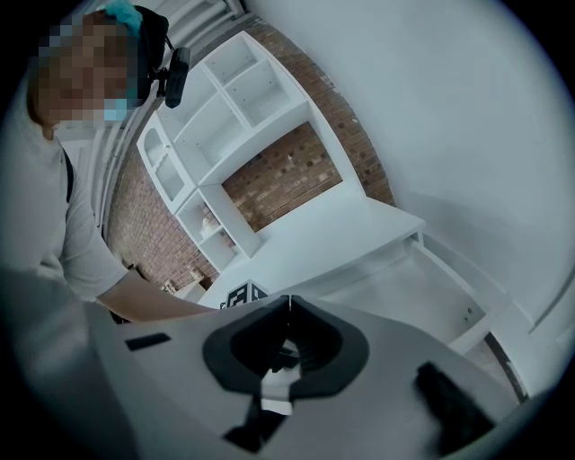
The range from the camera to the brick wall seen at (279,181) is 0.91 metres.
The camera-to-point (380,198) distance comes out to 0.87 metres.
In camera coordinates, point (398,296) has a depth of 0.26 metres.
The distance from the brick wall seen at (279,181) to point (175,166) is 0.66 metres.
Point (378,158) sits 0.77 metres from the camera.
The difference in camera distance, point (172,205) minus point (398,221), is 0.40 metres.
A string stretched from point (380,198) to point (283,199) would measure 0.71 metres.
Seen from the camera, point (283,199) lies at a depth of 0.95 metres.
